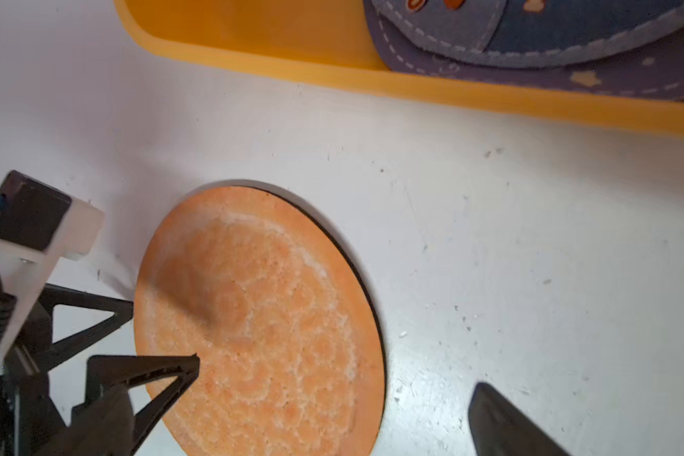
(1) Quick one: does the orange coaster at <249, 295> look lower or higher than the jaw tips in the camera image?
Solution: The orange coaster at <249, 295> is higher in the camera image.
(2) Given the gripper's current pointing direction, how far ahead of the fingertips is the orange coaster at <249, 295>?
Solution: Roughly 5.3 in.
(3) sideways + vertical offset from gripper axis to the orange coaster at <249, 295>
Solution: Go 1.7 in to the left and 3.1 in down.
